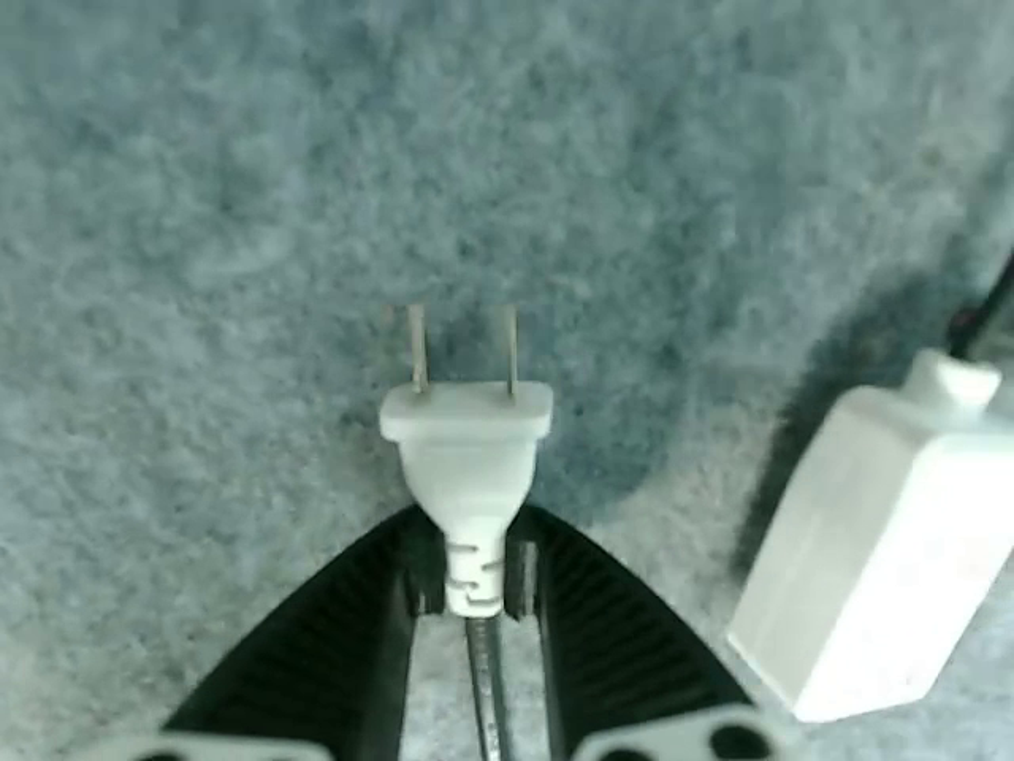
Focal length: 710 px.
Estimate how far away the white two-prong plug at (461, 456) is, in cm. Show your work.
Actual size: about 2.2 cm
Edge pixels: (382, 435), (533, 475)
Size in the image = sqrt((533 - 382)^2 + (475 - 435)^2) = 156 px
Depth = focal length * actual size / size in the image = 710 * 2.2 / 156 = 10.0 cm
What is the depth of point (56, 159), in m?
0.090
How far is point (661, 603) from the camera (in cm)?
9.8
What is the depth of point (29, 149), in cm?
8.9
